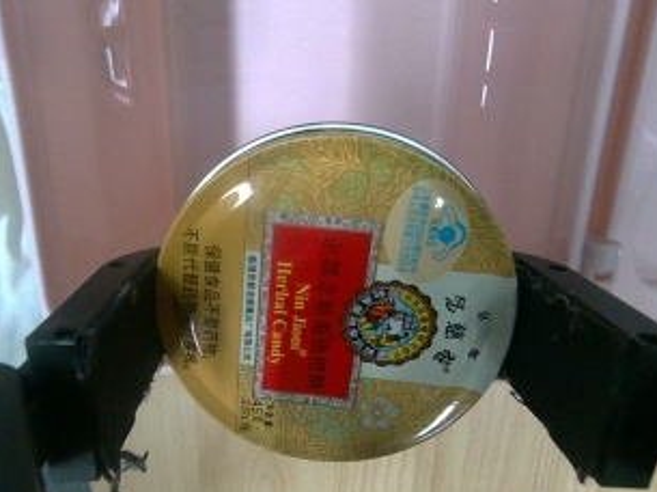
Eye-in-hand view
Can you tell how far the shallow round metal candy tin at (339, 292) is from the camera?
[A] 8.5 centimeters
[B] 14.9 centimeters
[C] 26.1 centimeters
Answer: A
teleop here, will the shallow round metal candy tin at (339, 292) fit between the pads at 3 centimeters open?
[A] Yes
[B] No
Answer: B
